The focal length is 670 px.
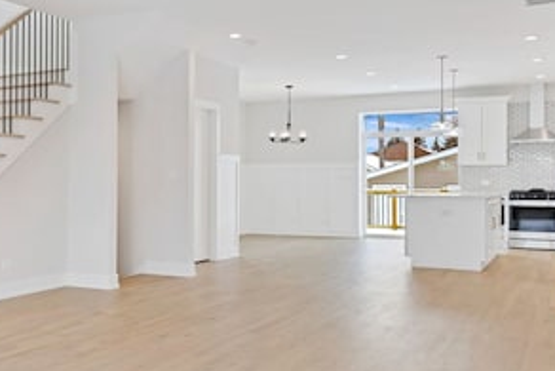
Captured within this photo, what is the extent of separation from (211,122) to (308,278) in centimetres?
247

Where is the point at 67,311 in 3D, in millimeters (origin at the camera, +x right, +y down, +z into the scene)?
(-1800, 1082, 5578)

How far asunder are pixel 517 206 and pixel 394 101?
3.04 metres

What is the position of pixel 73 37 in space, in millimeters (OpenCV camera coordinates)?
(-2182, -1593, 6934)

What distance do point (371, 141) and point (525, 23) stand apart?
21.6ft

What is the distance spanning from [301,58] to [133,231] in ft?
11.1

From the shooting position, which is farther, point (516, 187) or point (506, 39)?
point (516, 187)

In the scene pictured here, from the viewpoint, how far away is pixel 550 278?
851cm

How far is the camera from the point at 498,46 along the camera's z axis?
9.04 meters

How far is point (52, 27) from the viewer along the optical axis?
297 inches

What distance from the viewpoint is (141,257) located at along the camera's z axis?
319 inches

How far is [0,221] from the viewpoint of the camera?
6074mm

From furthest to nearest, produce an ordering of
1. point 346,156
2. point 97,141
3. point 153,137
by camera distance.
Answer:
point 346,156, point 153,137, point 97,141

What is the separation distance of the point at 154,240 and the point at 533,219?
6865 millimetres

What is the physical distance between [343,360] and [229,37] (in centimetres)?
469

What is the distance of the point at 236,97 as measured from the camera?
9.92 meters

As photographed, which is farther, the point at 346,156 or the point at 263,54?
the point at 346,156

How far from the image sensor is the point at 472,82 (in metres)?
12.4

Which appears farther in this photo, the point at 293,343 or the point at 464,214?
the point at 464,214

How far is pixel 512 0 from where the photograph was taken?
6812mm

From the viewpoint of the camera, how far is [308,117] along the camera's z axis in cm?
1420

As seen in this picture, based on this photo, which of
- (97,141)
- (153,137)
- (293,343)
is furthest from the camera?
(153,137)

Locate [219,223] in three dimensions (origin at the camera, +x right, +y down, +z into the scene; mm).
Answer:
(-827, 528, 9390)
